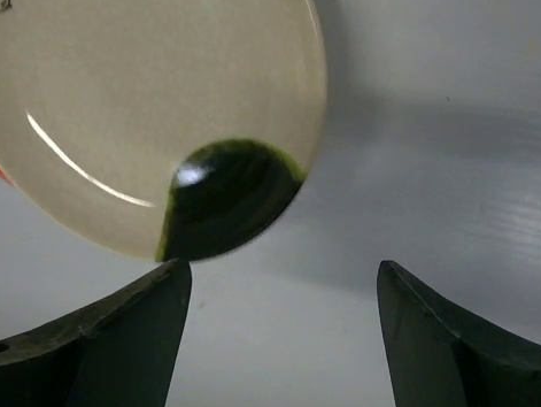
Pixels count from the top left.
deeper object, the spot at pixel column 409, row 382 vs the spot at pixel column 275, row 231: spot at pixel column 275, row 231
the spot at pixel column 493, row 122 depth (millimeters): 173
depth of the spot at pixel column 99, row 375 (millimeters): 84
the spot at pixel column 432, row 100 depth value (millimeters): 175
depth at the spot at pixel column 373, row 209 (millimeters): 200
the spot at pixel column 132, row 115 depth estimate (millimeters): 204
